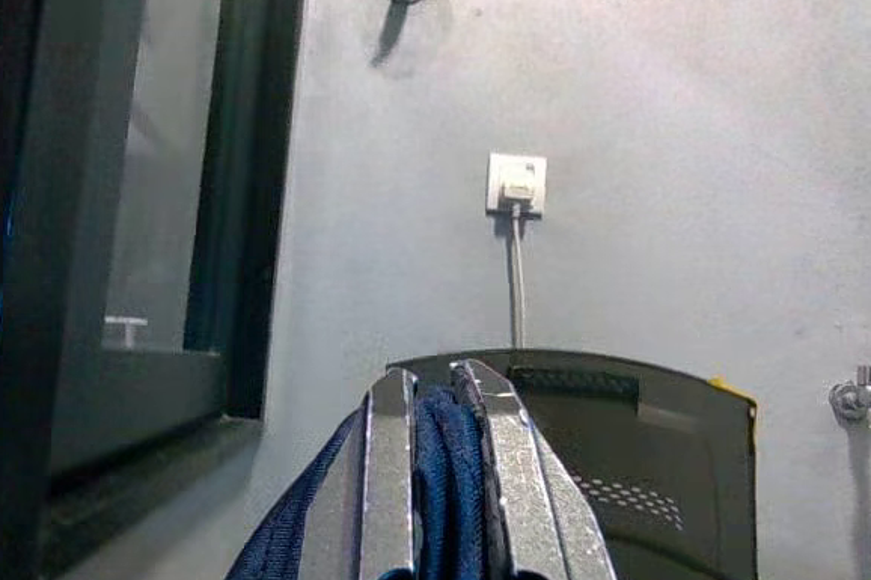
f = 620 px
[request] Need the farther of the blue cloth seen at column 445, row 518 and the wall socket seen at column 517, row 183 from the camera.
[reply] wall socket
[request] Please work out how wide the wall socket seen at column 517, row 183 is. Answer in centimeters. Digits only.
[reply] 8.7
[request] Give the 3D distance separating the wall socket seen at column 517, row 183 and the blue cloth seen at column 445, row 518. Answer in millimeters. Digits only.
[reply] 880
